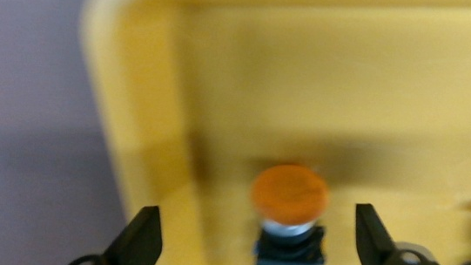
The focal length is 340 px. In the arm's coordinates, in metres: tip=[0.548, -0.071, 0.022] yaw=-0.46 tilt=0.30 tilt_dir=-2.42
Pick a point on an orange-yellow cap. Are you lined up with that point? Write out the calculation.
Orange-yellow cap: at (289, 193)
Spot straight below the gripper: (258, 211)
Gap right in the image ≈ 0.015 m
Gap up in the image ≈ 0.006 m
Image right, in the arm's axes = (cos(yaw), sin(yaw)) = (cos(-0.46), sin(-0.46)) = (0.896, -0.444)
Image up, in the arm's axes = (-sin(yaw), cos(yaw)) = (0.444, 0.896)
Move = gap right × image right + gap up × image up = 0.015 × (0.896, -0.444) + 0.006 × (0.444, 0.896) = (0.016, -0.001) m
New position = tip + move = (0.548, -0.071) + (0.016, -0.001) = (0.564, -0.072) m
Distance to move = √(0.016² + (-0.001)²) = 0.016 m
Lined up (within 0.02 m)? 0.016 < 0.02, so yes
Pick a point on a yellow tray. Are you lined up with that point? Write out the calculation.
Yellow tray: at (395, 71)
Spot straight below the gripper: (258, 211)
Gap right in the image ≈ 0.062 m
Gap up in the image ≈ 0.065 m
Image right, in the arm's axes = (cos(yaw), sin(yaw)) = (cos(-0.46), sin(-0.46)) = (0.896, -0.444)
Image up, in the arm's axes = (-sin(yaw), cos(yaw)) = (0.444, 0.896)
Move = gap right × image right + gap up × image up = 0.062 × (0.896, -0.444) + 0.065 × (0.444, 0.896) = (0.084, 0.031) m
New position = tip + move = (0.548, -0.071) + (0.084, 0.031) = (0.632, -0.040) m
Distance to move = √(0.084² + 0.031²) = 0.090 m
Lined up (within 0.02 m)? 0.090 ≥ 0.02, so no
